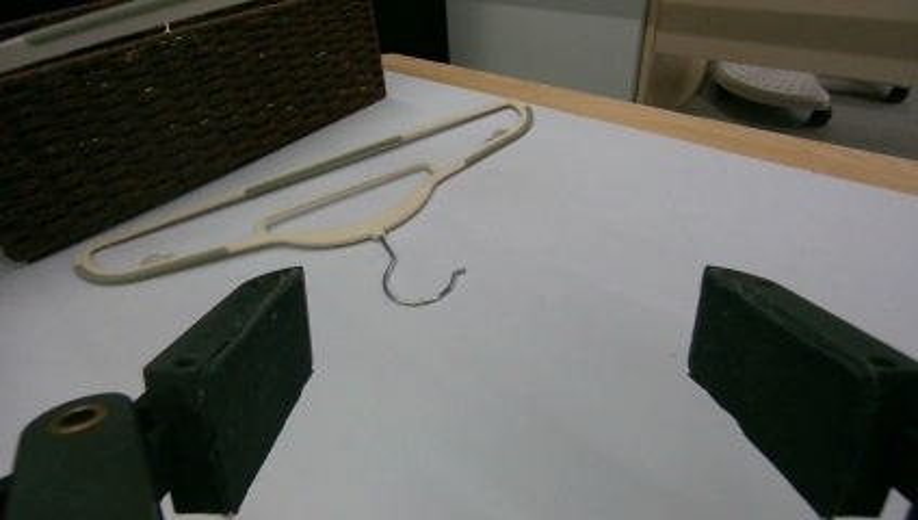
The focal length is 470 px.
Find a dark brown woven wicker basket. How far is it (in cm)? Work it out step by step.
Position in the image: (135, 118)
Opposite edges: (158, 31), (203, 182)
Apparent size = sqrt((203 - 158)^2 + (182 - 31)^2) = 158 px
Physical size: about 12.3 cm
Distance = focal length * physical size / apparent size = 470 * 12.3 / 158 = 36.6 cm
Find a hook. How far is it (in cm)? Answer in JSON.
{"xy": [399, 300], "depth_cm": 29.3}
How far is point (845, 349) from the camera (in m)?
0.066
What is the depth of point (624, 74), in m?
1.448
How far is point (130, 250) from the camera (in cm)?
36.3
